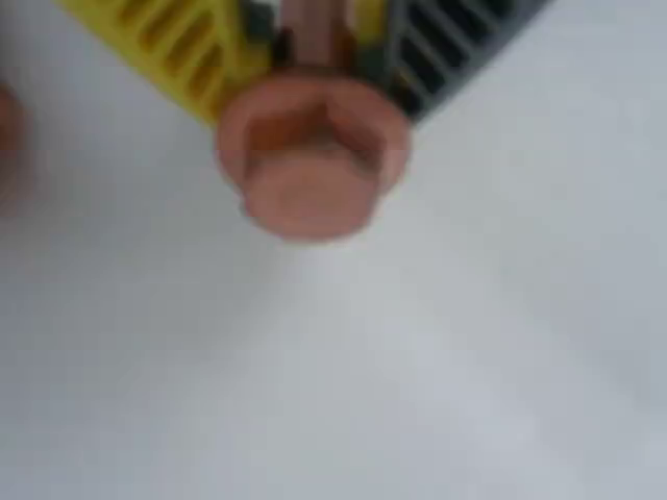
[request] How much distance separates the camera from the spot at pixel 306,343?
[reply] Around 0.179 metres.
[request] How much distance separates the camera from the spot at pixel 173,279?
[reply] Around 0.170 metres.
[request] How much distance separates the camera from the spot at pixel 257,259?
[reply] Around 0.168 metres.
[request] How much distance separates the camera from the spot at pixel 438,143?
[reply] Around 0.156 metres.
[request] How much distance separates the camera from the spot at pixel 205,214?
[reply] Around 0.162 metres.
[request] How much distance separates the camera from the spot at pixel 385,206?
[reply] Around 0.163 metres.
